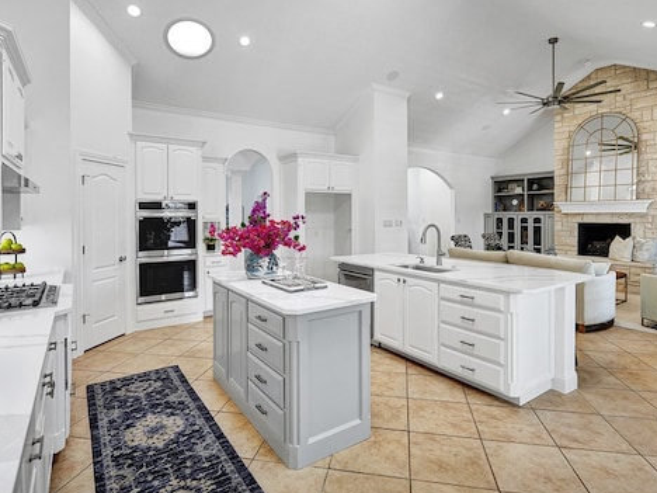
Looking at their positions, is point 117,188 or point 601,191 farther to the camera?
point 601,191

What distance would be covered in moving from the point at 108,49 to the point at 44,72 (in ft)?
2.94

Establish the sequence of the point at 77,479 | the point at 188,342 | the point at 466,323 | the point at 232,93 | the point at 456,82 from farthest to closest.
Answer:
the point at 456,82
the point at 232,93
the point at 188,342
the point at 466,323
the point at 77,479

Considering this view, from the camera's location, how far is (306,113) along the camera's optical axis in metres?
6.06

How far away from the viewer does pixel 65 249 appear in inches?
146

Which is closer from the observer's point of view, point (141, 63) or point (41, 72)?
point (41, 72)

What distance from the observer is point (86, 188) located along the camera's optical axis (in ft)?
12.9

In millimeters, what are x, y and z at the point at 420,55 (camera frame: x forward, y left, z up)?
(5506, -1259, 2608)

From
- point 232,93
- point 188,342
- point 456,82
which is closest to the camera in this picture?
point 188,342

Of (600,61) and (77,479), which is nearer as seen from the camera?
(77,479)

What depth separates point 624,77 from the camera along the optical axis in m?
7.07

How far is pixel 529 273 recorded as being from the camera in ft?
10.6

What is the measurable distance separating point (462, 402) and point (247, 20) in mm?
4190

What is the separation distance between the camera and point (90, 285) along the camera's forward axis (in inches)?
160

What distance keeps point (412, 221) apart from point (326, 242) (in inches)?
140

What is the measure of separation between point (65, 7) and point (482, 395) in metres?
4.64

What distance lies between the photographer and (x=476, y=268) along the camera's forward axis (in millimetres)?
3476

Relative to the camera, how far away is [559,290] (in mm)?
2965

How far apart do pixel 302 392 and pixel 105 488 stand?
104cm

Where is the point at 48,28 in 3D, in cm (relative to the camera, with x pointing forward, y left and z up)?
(350, 238, 186)

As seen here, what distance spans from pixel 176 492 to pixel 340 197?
502cm

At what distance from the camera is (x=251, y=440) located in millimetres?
2482

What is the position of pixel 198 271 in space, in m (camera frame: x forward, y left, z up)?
(5.09, 1.57, -0.30)
